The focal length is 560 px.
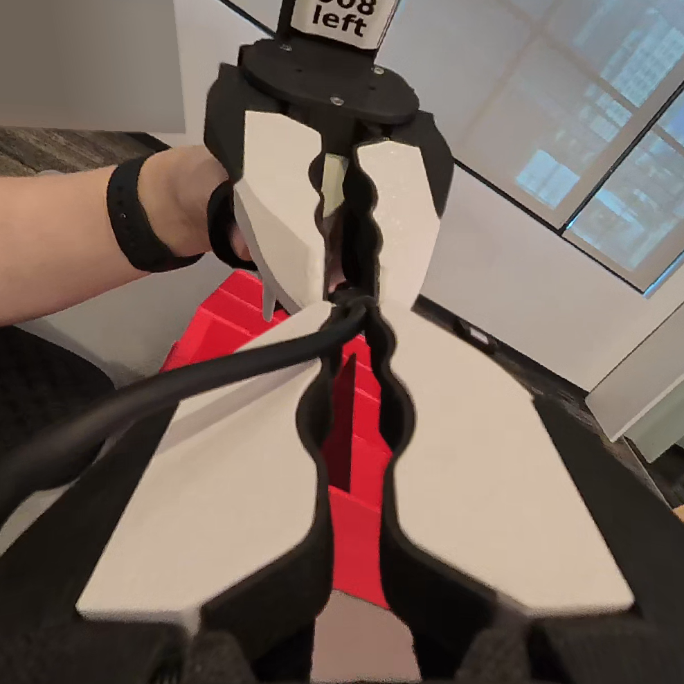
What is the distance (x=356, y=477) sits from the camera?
0.541 metres

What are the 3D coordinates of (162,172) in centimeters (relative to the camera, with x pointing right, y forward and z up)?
(-9.0, 28.8, 8.6)

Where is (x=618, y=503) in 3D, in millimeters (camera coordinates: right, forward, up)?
(38, 76, -22)

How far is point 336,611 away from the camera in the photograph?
1.359 feet

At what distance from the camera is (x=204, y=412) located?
0.095 metres

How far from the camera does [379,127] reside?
21.5 cm

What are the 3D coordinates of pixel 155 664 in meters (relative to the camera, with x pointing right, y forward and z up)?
(-0.020, 0.060, -0.034)

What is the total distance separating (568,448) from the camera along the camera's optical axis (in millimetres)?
85

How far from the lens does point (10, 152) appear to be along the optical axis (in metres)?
2.060

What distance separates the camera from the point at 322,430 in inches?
4.12

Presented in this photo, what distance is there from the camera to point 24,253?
13.01 inches

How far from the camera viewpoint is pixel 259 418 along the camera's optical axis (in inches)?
3.65
